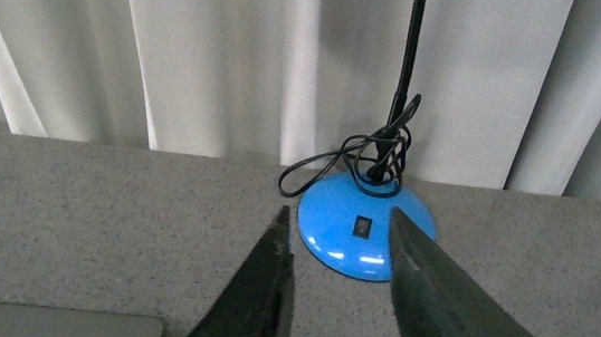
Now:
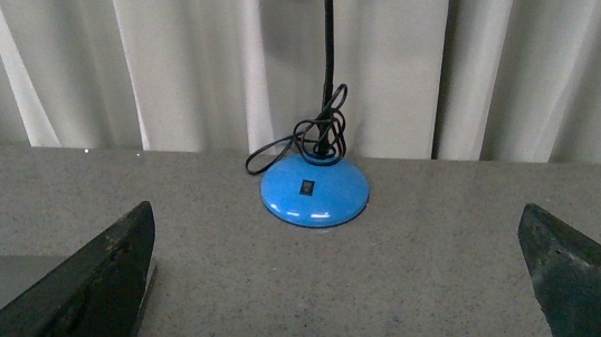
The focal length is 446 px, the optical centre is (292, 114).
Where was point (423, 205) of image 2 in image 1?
[504, 257]
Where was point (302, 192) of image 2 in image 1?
[355, 233]
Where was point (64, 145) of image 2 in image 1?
[51, 135]
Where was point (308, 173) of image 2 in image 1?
[362, 205]
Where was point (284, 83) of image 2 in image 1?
[336, 83]
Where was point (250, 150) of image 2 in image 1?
[282, 159]
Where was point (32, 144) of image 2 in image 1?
[12, 131]
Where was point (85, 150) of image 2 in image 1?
[77, 143]
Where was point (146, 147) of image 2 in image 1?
[153, 146]
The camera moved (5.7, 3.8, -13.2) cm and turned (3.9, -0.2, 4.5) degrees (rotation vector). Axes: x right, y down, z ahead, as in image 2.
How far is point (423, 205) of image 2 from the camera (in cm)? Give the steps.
Same point in image 1: (504, 257)
Lens distortion: small
Without the rotation = (504, 257) rotated by (-3.9, 0.2, -4.5) degrees = (523, 274)
Disparity in x = 523 - 423 = 100 px
Pixels from centre = 523 - 292 = 231 px
Depth = (focal length * move right - pixels from centre * move ahead) / disparity = (446 * 5.7 - 231 * (-13.2)) / 100 = (2542.2 - (-3049.2)) / 100 = 5591.4 / 100 = 55.9 cm
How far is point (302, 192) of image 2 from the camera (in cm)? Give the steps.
Same point in image 1: (355, 233)
Lens distortion: small
Without the rotation = (355, 233) rotated by (-3.9, 0.2, -4.5) degrees = (368, 261)
Disparity in y = 261 - 192 = 69 px
Pixels from centre = 261 - 114 = 147 px
Depth = (focal length * move down - pixels from centre * move ahead) / disparity = (446 * 3.8 - 147 * (-13.2)) / 69 = (1694.8 - (-1940.4)) / 69 = 3635.2 / 69 = 52.7 cm
